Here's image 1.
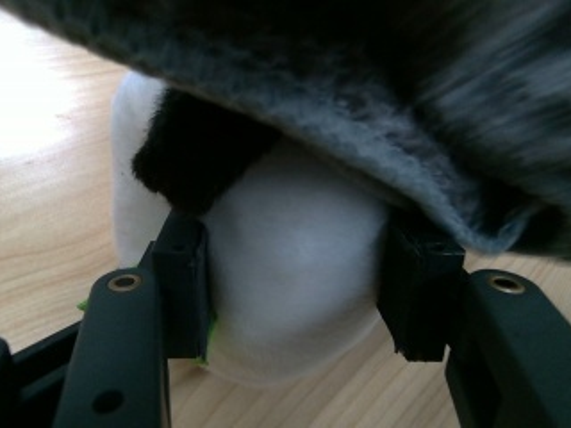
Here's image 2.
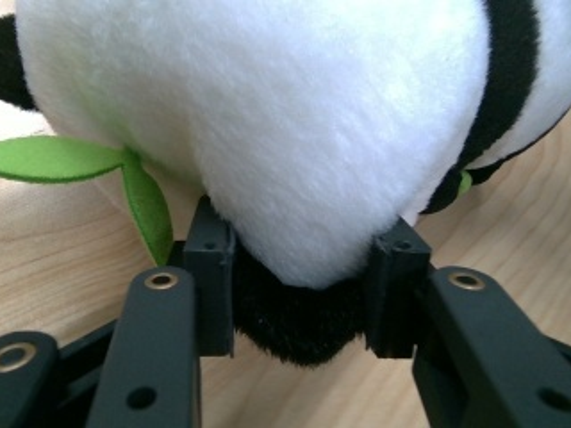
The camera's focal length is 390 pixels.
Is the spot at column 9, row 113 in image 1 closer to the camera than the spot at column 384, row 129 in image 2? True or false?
false
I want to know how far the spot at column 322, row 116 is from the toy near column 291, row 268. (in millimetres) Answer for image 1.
33 millimetres
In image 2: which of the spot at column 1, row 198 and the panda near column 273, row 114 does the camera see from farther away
the spot at column 1, row 198
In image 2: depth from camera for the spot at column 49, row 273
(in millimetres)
129 millimetres
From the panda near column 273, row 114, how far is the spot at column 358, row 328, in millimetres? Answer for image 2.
51 millimetres
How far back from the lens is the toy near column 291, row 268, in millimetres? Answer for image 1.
86 millimetres
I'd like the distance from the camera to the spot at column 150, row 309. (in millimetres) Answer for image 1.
64 millimetres
